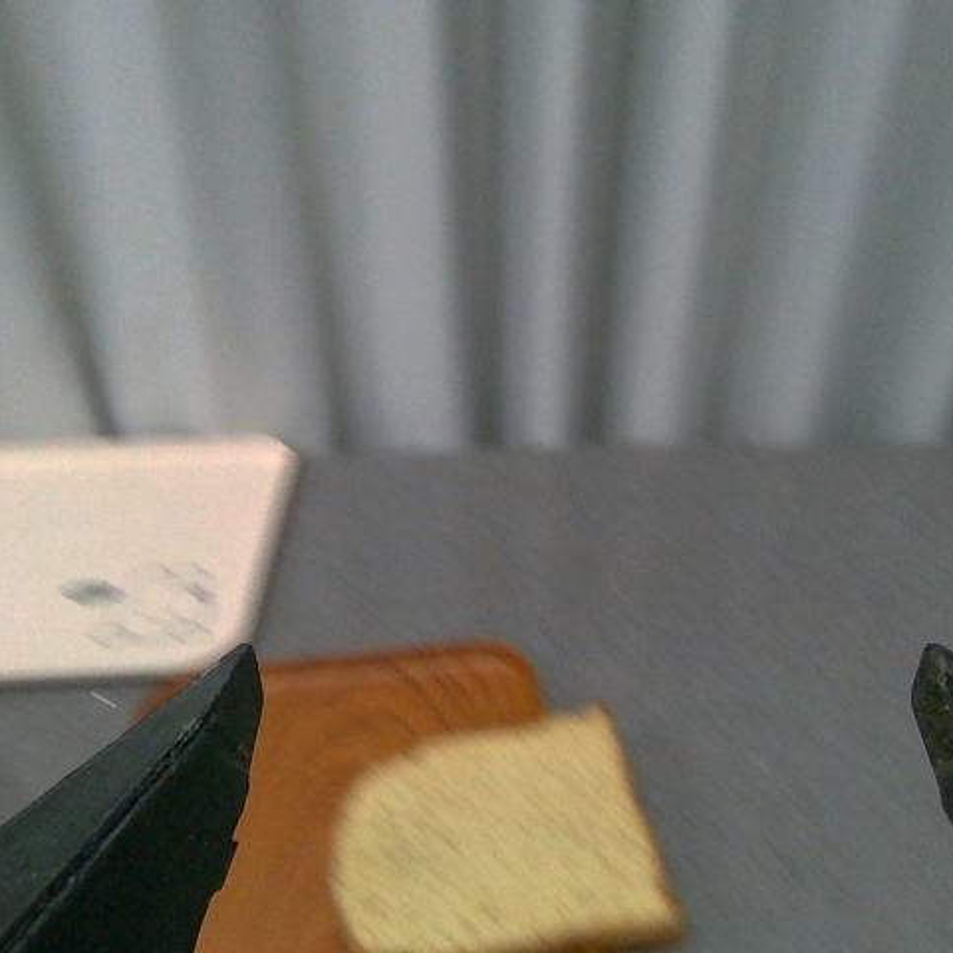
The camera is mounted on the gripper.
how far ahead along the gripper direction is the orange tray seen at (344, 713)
9.0 inches.

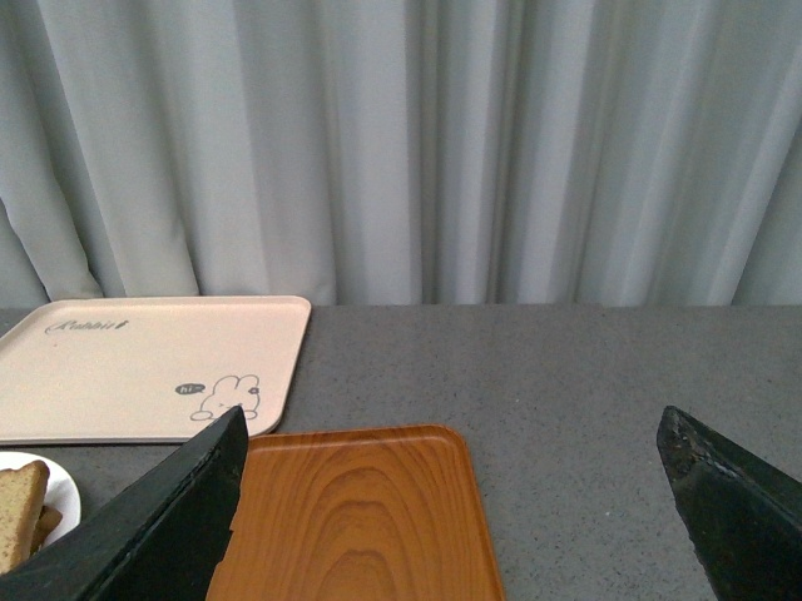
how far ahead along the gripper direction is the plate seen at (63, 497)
7.4 inches.

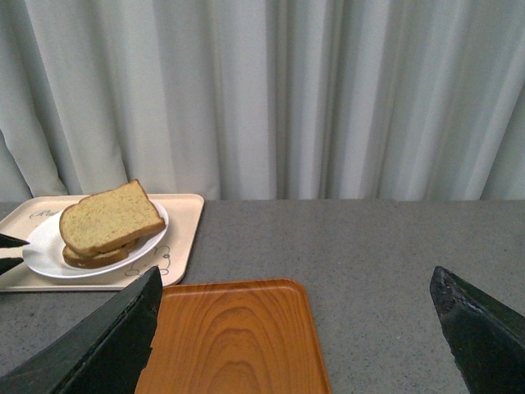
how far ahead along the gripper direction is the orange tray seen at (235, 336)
7.3 inches.

